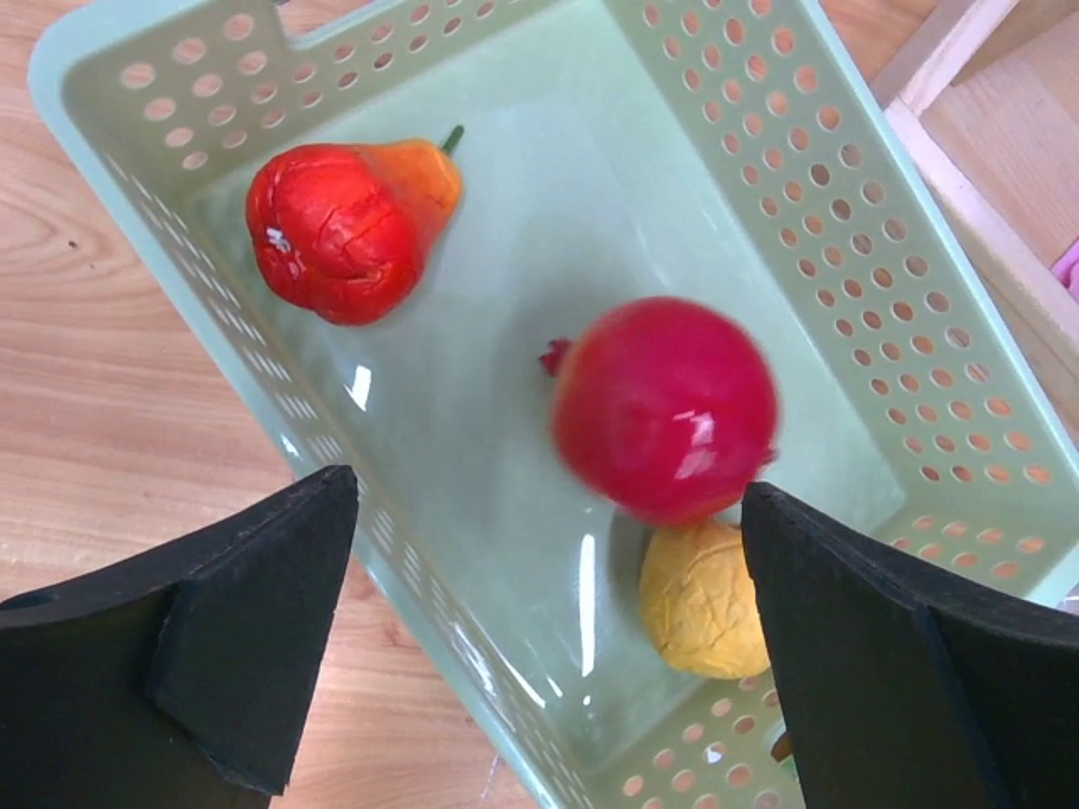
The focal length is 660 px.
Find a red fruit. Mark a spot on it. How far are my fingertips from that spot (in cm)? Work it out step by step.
Where the fingertips would meet: at (546, 492), depth: about 14.9 cm
Red fruit: at (665, 412), depth: about 19.2 cm
Forward = object depth - fingertip depth = 19.2 - 14.9 = 4.3 cm
Right of the fingertips: about 3.4 cm
Down from the fingertips: about -1.8 cm
Distance = sqrt(forward^2 + right^2 + down^2) = sqrt(4.3^2 + 3.4^2 + (-1.8)^2) = 5.8 cm
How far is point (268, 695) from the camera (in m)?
0.106
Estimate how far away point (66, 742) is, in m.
0.064
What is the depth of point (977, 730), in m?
0.067
